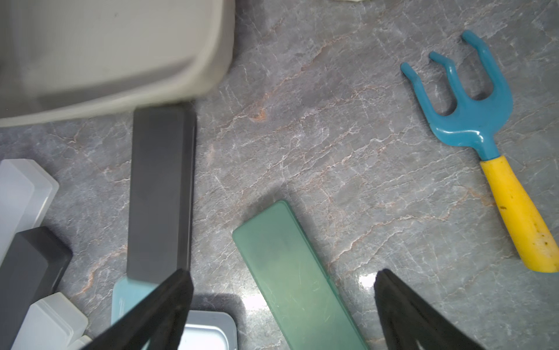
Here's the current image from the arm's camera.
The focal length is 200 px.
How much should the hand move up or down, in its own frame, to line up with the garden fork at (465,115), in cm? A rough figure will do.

In gripper coordinates, the vertical correction needed to align with the garden fork at (465,115) is 5 cm up.

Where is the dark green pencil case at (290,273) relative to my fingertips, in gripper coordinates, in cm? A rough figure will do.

The gripper should go 1 cm right, 9 cm down and 7 cm forward.

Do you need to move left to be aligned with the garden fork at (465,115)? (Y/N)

N

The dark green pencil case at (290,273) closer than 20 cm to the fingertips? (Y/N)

Y

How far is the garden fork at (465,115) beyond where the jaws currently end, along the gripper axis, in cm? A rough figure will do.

I'd say 13 cm.

